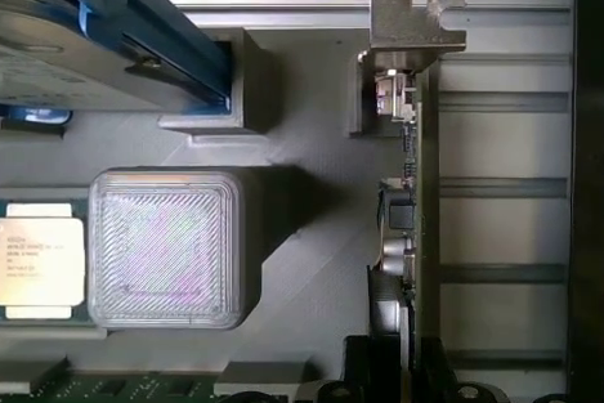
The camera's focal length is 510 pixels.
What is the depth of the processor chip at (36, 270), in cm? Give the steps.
Actual span ≈ 3.8 cm
Edges: (36, 218), (36, 307)
Span in the image = 307 - 218 = 89 px
Distance from the camera = focal length × actual span / span in the image = 510 × 3.8 / 89 = 21.8 cm
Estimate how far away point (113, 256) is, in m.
0.086
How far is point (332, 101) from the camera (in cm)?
23.0
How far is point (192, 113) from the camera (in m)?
0.196
